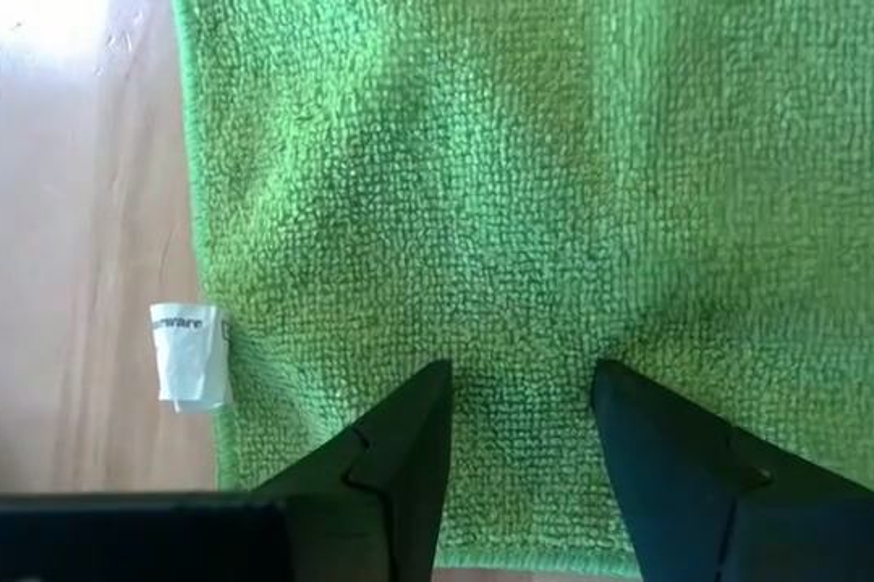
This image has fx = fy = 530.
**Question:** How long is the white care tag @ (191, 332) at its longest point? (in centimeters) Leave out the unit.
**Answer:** 2

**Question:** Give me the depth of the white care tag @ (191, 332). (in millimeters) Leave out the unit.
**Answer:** 113

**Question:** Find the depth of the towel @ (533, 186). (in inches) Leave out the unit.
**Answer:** 4

